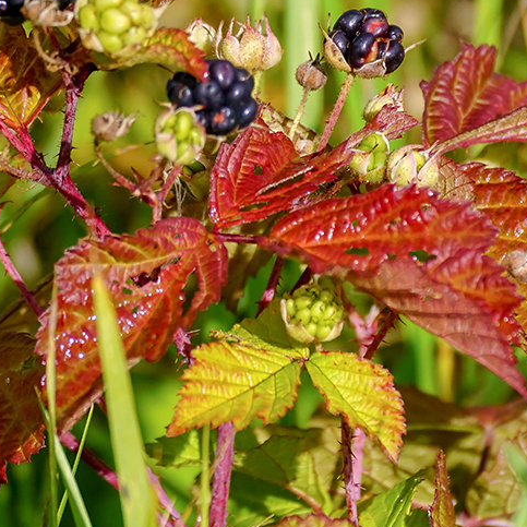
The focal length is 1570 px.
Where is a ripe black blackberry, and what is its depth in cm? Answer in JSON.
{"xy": [215, 97], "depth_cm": 25.1}
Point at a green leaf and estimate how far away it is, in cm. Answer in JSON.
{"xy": [235, 386], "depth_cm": 25.8}
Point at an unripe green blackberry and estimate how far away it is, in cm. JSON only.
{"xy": [114, 19], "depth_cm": 24.7}
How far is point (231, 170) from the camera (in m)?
0.27
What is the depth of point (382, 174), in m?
0.28
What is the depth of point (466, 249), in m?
0.25
